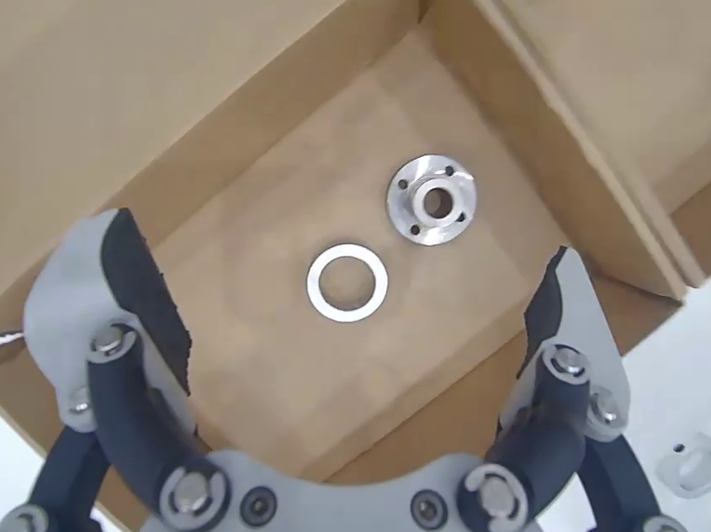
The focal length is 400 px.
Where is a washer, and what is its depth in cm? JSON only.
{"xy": [347, 250], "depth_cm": 25.0}
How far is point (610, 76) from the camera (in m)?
0.251
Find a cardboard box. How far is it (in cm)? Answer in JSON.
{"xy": [224, 50], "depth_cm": 19.7}
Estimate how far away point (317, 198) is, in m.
0.258
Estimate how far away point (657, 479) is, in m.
0.289
